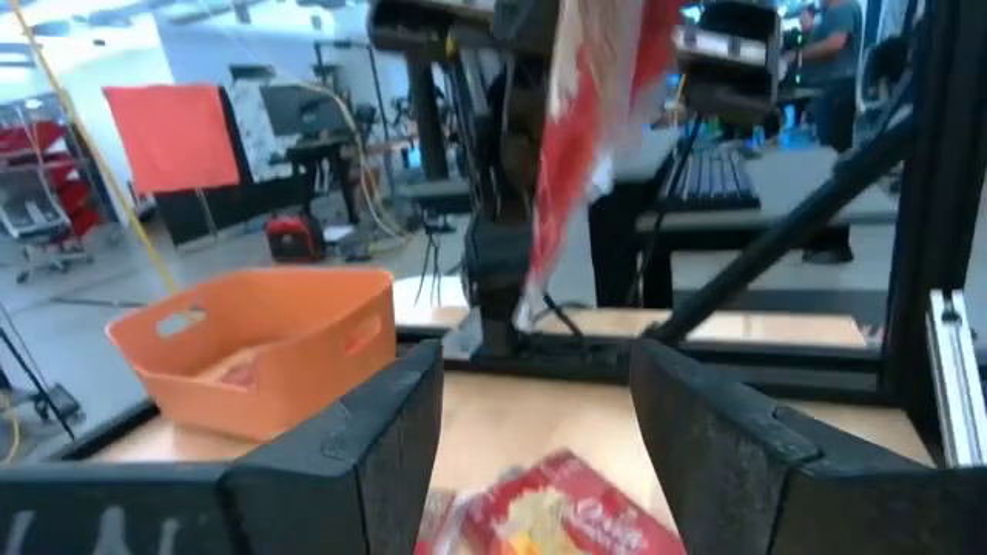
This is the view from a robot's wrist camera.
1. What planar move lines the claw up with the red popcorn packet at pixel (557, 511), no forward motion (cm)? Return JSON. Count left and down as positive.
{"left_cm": -2.9, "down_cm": 20.3}
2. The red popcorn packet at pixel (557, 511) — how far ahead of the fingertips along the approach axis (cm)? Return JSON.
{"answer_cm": 16.6}
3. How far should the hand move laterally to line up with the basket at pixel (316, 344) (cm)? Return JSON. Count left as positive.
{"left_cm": 16.8}
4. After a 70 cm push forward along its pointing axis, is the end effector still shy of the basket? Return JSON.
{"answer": false}
